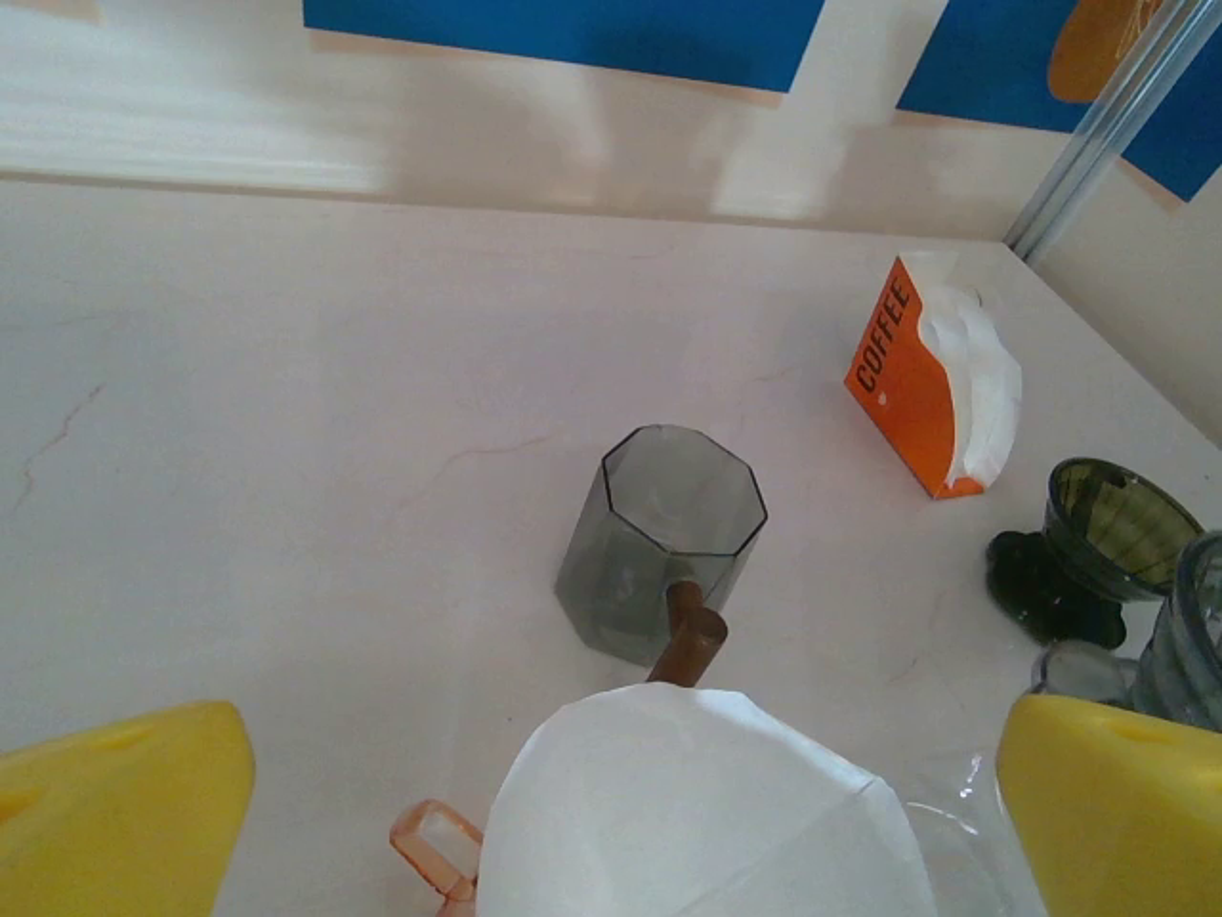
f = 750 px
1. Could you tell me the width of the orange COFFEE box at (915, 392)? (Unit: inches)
4.2 inches
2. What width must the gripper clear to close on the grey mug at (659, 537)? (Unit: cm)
8.0 centimetres
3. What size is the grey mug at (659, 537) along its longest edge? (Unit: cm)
12.3 centimetres
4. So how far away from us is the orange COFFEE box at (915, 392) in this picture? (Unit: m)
0.536 metres
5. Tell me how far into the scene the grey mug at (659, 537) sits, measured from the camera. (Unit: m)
0.362 metres
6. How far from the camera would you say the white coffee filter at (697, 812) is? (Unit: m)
0.183 metres
